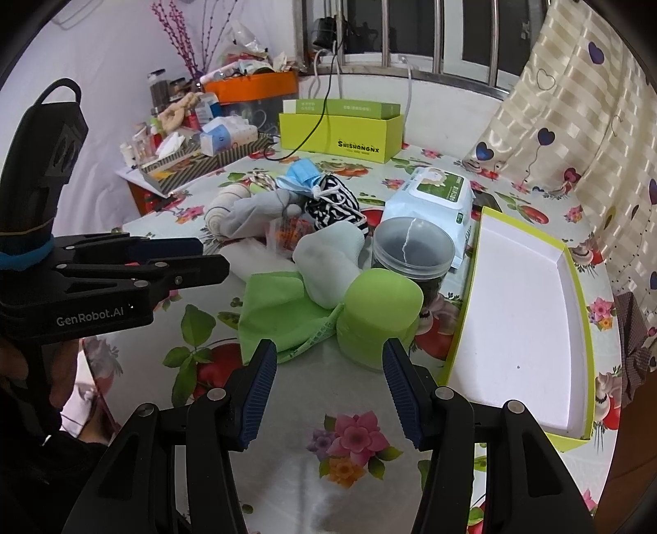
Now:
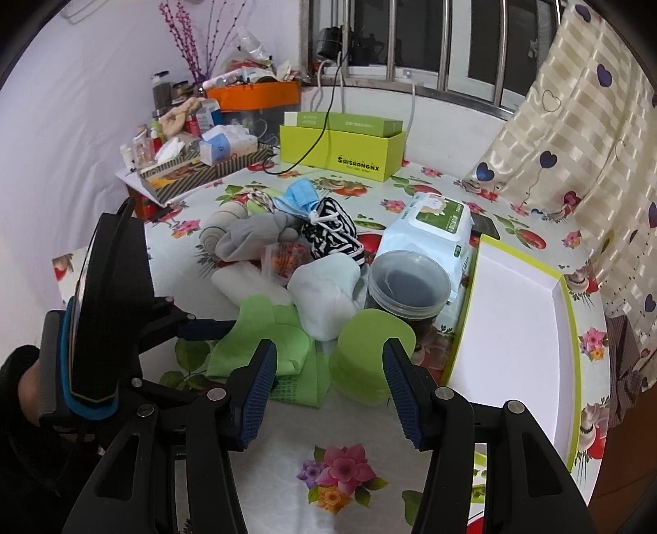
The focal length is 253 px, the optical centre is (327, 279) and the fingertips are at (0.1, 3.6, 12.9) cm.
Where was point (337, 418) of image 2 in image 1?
[347, 384]
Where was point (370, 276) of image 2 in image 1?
[374, 240]
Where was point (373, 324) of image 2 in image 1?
[380, 284]
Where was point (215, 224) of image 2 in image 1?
[219, 205]
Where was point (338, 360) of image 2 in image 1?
[346, 322]
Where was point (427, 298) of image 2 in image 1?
[432, 258]
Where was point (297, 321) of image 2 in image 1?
[302, 288]
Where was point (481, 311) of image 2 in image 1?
[486, 281]
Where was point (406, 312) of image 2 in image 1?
[412, 272]
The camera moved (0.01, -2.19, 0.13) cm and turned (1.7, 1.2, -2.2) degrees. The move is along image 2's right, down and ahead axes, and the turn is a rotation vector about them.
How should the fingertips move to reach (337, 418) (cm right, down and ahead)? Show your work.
Same point in image 1: (347, 384)
Lens distortion: too large to triangulate
Depth ≈ 17.2 cm
Right of the camera ≈ 0.7 cm
Down from the camera ≈ 10.6 cm
From the fingertips = (right, down, depth) - fingertips = (0.7, 10.6, 17.2) - (0.1, 3.6, 12.9) = (0.6, 7.0, 4.3) cm
If I closed now, would that point be between the fingertips? no
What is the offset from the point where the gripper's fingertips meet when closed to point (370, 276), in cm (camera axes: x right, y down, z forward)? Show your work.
Same point in image 1: (374, 240)
Lens distortion: small
Corrected for the turn = (374, 240) rotated by (-1.7, -1.2, 2.2) degrees = (370, 249)
Parallax in y = 249 - 276 = -27 px
Pixels from centre = 249 - 279 = -30 px
Depth = (focal length * move down - pixels from centre * move ahead) / parallax = (253 * (-2.19) - (-30) * 0.13) / (-27) = (-554.07 - (-3.9)) / (-27) = -550.17 / (-27) = 20.4 cm
Right of the camera = (x - centre x) * depth / focal length = (370 - 327) * 20.4 / 253 = 3.5 cm
Down from the camera = (y - centre y) * depth / focal length = (276 - 279) * 20.4 / 253 = -0.2 cm
From the fingertips = (right, down, depth) - fingertips = (3.5, -0.2, 20.4) - (0.1, 3.6, 12.9) = (3.4, -3.8, 7.5) cm
If I closed now, would that point be between the fingertips? no
